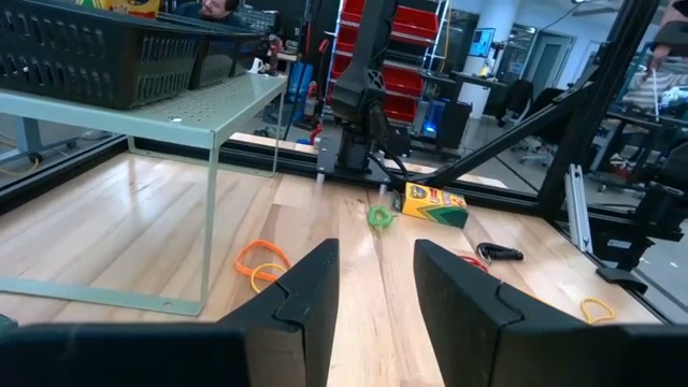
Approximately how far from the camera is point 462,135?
11.674 ft

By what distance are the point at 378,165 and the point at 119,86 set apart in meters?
0.450

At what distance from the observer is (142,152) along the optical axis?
0.546 meters

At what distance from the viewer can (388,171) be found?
616mm

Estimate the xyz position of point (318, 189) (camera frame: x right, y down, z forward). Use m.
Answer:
(-0.045, -0.011, 0.552)

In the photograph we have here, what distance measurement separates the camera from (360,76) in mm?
533

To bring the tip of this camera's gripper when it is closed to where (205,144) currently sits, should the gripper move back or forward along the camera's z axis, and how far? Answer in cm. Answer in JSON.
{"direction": "forward", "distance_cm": 11.5}

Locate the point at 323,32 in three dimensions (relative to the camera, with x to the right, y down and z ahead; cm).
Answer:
(-24.0, -165.1, 349.3)

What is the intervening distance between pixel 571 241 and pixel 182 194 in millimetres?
593

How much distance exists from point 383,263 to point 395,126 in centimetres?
349.5

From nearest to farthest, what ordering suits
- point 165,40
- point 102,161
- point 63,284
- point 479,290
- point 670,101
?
point 479,290 → point 165,40 → point 63,284 → point 102,161 → point 670,101

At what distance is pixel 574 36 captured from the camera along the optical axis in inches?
145.58

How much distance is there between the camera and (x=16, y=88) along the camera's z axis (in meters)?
0.213

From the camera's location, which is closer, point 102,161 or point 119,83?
point 119,83

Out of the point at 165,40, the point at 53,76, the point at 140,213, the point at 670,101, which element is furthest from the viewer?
the point at 670,101

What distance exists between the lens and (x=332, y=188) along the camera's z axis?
567 mm

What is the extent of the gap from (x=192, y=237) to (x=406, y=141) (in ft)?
11.165

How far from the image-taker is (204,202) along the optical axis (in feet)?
1.466

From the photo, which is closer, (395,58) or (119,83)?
(119,83)

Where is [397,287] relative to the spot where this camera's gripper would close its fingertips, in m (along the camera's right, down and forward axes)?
(0.042, 0.076, 0.254)

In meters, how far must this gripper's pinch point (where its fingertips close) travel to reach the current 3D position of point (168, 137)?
0.176

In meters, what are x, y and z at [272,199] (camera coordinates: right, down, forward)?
(-0.105, 0.004, 0.490)

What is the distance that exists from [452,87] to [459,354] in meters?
3.816

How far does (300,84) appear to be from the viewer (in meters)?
3.413

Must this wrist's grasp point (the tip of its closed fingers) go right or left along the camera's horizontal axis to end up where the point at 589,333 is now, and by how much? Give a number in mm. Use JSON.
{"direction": "right", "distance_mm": 17}

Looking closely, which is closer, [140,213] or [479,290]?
[479,290]
